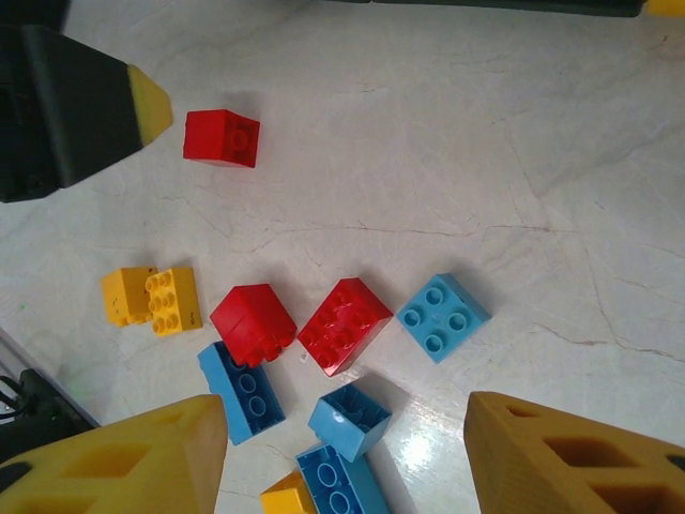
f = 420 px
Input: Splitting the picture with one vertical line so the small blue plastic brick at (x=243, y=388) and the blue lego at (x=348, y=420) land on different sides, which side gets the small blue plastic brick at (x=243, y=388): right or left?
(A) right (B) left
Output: B
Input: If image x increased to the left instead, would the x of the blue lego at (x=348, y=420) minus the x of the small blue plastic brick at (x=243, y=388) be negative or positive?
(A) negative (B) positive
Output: A
